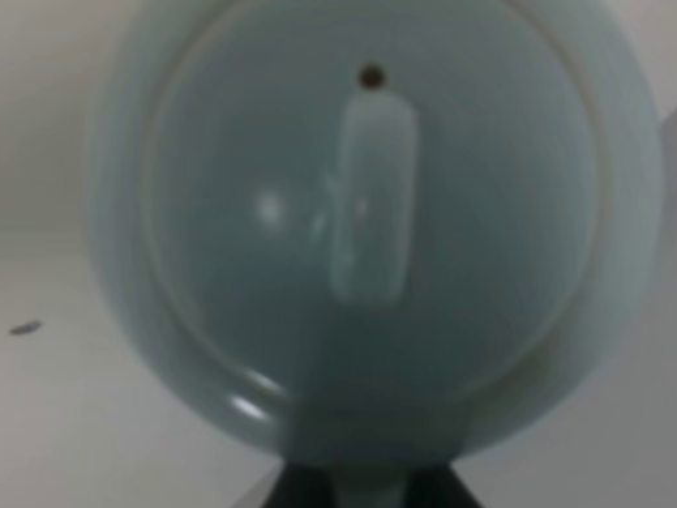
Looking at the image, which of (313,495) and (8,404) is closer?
(313,495)

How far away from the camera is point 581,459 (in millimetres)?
378

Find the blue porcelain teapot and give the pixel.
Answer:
(368, 208)

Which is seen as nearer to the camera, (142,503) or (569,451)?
(569,451)

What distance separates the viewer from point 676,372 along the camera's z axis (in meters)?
0.371

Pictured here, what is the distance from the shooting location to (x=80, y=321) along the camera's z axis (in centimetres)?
29.7

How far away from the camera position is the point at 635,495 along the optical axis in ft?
1.224

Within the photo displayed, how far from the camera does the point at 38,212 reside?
0.246 metres

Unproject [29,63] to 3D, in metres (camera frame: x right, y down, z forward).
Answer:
(-0.080, -0.049, 0.205)

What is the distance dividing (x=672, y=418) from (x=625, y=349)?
0.124 feet

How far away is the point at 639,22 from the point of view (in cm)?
28.6

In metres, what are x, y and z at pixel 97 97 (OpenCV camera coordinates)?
(-0.068, -0.044, 0.221)

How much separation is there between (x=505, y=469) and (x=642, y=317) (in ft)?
0.321

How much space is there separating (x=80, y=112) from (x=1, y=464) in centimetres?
20.5

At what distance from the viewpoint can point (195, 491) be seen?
1.525 ft

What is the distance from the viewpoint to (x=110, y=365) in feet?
1.077

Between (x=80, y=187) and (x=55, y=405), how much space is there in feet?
0.430

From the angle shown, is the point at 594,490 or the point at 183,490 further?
the point at 183,490
